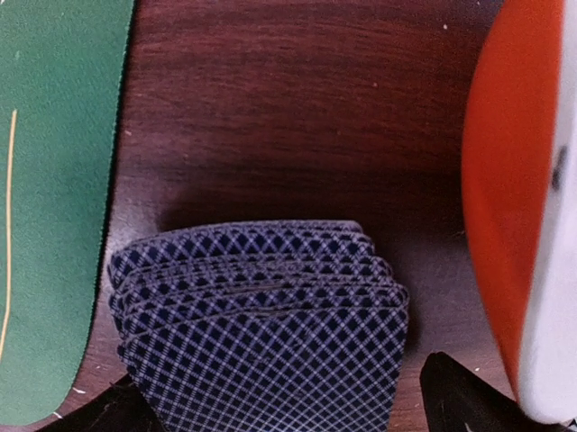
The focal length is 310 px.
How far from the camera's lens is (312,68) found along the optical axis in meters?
0.068

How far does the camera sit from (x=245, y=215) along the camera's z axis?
7.8 cm

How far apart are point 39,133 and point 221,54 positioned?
0.056 meters

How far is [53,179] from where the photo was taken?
6.7 cm

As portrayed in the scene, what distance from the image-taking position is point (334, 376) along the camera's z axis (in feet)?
0.202

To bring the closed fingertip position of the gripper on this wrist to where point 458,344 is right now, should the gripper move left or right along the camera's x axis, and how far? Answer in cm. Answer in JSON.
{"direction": "right", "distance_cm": 6.3}

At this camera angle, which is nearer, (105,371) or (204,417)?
(204,417)

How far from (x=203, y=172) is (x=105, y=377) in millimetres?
93

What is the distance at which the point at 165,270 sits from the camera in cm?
6.1

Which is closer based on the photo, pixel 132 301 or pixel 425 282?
pixel 132 301

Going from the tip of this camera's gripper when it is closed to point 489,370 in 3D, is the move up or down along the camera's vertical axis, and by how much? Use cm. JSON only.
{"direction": "down", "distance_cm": 1.8}

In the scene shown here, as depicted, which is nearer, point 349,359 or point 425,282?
point 349,359

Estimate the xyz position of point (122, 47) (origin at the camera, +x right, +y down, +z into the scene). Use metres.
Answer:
(-0.042, -0.041, 0.060)

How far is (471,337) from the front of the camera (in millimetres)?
99

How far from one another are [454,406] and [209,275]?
0.076 meters

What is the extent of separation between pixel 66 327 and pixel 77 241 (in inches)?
1.48

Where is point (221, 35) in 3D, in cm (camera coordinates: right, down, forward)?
(-1.7, -4.3, 6.4)

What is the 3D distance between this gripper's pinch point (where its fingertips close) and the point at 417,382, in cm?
5.3

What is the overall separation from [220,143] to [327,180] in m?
0.028

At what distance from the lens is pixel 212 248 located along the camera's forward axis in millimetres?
66

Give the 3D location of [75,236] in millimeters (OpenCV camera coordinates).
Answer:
(-63, 7, 73)

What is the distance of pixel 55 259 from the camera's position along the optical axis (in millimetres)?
75

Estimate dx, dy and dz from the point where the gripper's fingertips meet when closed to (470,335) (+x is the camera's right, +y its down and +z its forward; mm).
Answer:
(67, -7, 7)

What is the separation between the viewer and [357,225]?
0.078 metres
